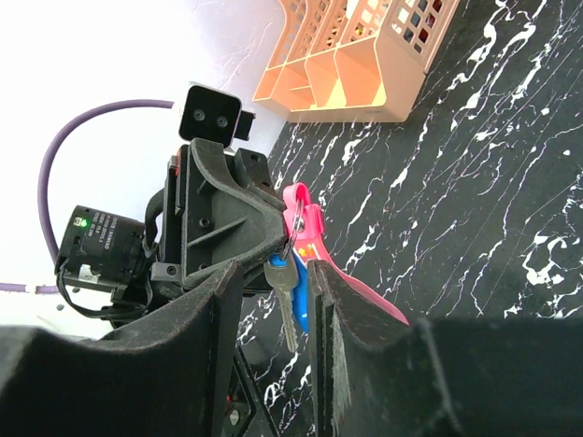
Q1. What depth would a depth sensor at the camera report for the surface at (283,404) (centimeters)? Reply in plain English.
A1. Estimated at 45.8 cm.

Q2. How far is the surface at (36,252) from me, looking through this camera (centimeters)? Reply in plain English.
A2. Somewhere near 67.7 cm.

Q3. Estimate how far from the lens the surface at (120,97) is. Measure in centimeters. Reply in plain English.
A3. The depth is 64.6 cm.

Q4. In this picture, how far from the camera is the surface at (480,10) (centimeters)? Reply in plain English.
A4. I'd estimate 42.3 cm.

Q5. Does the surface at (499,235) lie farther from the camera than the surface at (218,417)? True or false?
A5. True.

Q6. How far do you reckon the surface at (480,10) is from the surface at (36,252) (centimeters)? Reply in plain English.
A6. The distance is about 79.7 cm.

